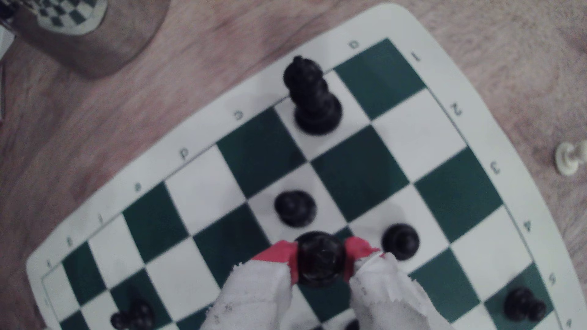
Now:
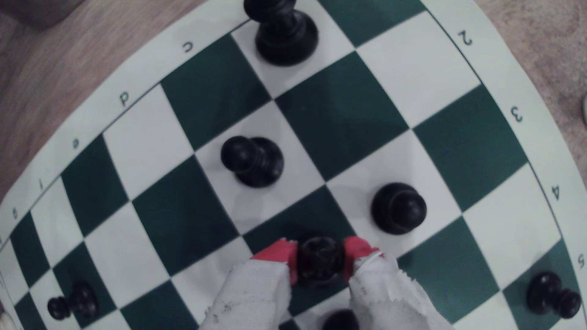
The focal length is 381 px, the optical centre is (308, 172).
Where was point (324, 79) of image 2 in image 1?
[347, 146]
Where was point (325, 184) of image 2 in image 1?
[347, 225]
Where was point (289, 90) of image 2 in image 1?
[321, 155]
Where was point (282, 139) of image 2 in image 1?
[315, 191]
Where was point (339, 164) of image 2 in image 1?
[358, 210]
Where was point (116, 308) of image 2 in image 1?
[171, 321]
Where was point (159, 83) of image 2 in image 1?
[215, 144]
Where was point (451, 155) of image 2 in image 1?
[442, 202]
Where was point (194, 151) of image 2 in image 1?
[247, 199]
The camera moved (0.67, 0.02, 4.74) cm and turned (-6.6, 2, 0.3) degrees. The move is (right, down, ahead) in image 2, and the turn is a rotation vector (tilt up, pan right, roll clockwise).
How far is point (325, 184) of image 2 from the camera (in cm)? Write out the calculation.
Match in image 1: (347, 225)
Lens distortion: small
Without the rotation = (347, 225) rotated by (6.6, -2, -0.3) degrees = (333, 181)
Parallax in x = 333 - 325 = 8 px, too small to triangulate
Depth: about 13.6 cm
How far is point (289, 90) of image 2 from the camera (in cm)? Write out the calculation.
Match in image 1: (321, 155)
Lens distortion: small
Without the rotation = (321, 155) rotated by (6.6, -2, -0.3) degrees = (308, 111)
Parallax in y = 111 - 90 = 21 px
Pixels from centre = 111 - 172 = -61 px
Depth = (focal length * move down - pixels from centre * move ahead) / parallax = (381 * 0.02 - (-61) * 4.74) / 21 = (7.62 - (-289.14)) / 21 = 296.76 / 21 = 14.1 cm
